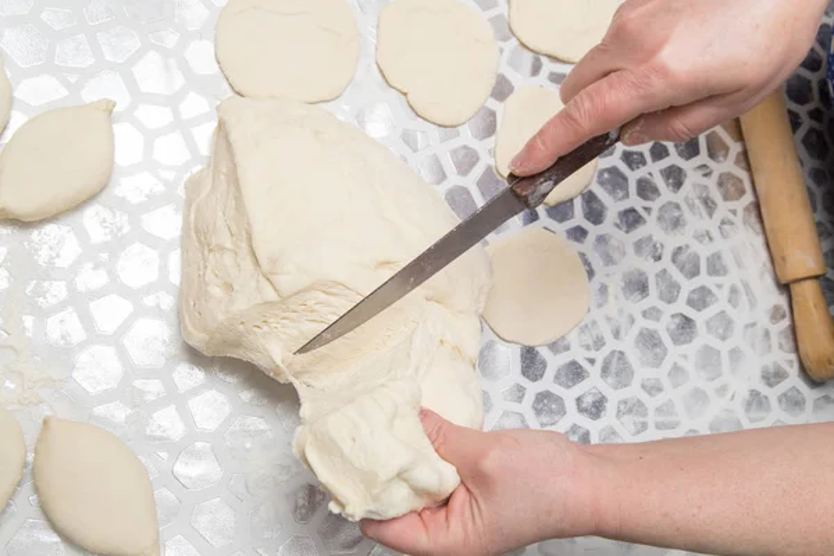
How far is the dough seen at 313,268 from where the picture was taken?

Roughly 0.887 m

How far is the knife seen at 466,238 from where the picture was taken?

Roughly 0.855 m

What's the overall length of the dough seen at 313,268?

Roughly 0.345 m

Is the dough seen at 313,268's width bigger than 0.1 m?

Yep

